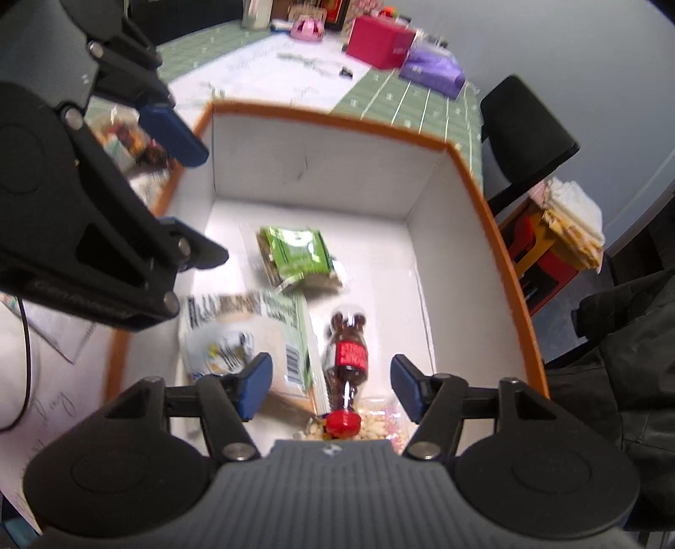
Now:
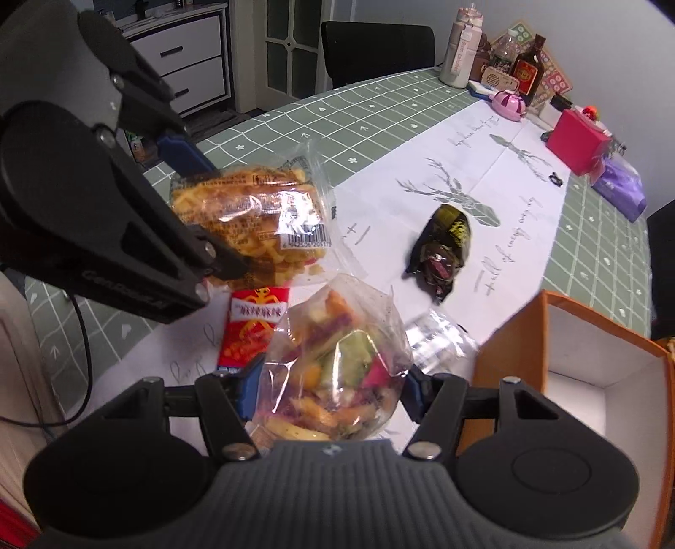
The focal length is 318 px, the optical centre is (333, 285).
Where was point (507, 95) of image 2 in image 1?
[303, 21]
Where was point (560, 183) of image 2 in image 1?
[350, 74]
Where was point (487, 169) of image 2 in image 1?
[260, 77]
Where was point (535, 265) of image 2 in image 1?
hidden
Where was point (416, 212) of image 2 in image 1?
hidden
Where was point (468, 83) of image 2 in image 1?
[270, 23]
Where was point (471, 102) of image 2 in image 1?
[267, 36]
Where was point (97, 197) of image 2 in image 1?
on the gripper
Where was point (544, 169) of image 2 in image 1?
[334, 69]
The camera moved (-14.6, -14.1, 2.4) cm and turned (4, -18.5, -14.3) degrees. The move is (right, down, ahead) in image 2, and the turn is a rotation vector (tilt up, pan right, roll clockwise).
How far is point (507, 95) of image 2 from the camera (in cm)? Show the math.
In image 1: (303, 21)
Lens distortion: too large to triangulate
Depth ~ 58.8 cm
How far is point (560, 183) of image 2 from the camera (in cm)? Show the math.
In image 1: (350, 74)
Lens distortion: too large to triangulate
Depth ~ 48.7 cm
